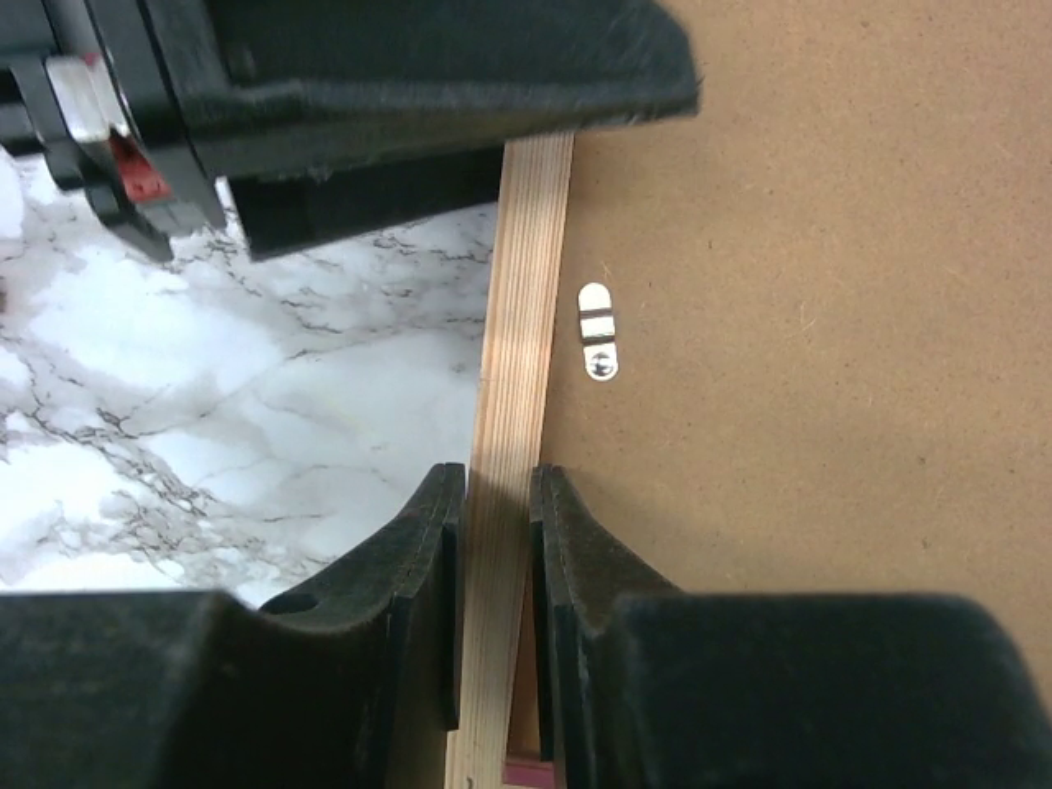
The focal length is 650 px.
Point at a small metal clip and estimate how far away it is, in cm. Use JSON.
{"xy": [594, 299], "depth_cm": 20.1}
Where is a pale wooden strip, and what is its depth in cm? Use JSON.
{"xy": [531, 217], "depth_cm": 15.8}
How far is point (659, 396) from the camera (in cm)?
20.2
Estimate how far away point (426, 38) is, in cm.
8.9
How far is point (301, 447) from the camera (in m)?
0.258
